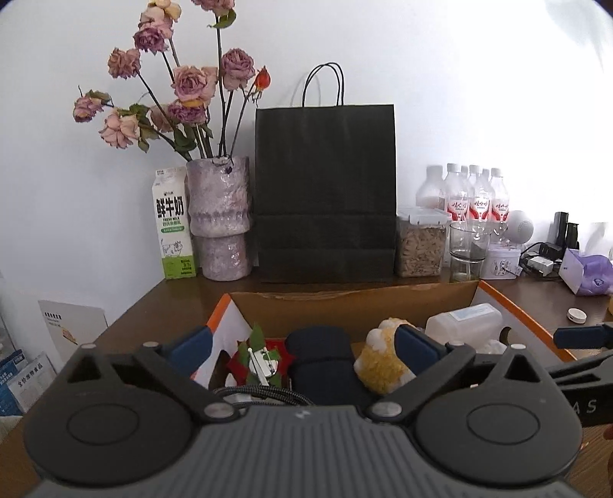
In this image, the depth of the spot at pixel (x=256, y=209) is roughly 52.2 centimeters.
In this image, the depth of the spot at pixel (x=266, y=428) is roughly 5.3 centimeters.
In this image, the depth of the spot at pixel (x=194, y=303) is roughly 46.9 centimeters.
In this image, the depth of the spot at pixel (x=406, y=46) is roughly 48.7 centimeters.
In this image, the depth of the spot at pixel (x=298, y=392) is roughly 23.3 centimeters.
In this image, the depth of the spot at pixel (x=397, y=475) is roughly 3.8 centimeters.
